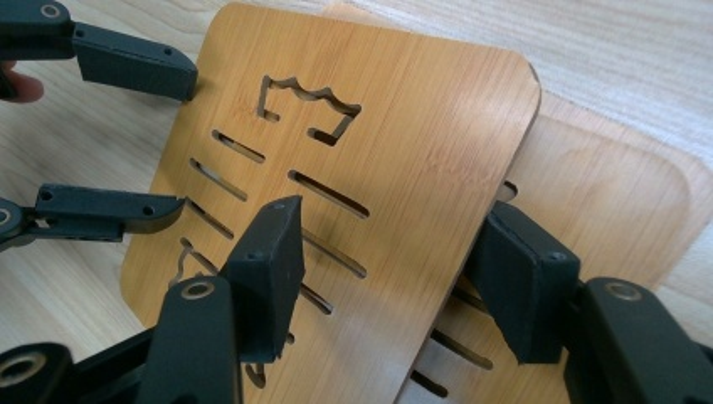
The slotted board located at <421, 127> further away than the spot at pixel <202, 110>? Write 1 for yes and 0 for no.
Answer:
0
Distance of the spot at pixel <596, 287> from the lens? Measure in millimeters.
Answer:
It's roughly 64 mm from the lens.
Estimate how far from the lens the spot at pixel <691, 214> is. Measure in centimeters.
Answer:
9.2 cm, roughly.
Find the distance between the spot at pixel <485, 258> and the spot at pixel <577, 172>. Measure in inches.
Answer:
Roughly 1.7 in.
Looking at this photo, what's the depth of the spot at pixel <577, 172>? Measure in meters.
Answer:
About 0.101 m from the camera.
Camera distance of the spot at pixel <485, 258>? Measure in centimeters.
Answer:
8.2 cm.
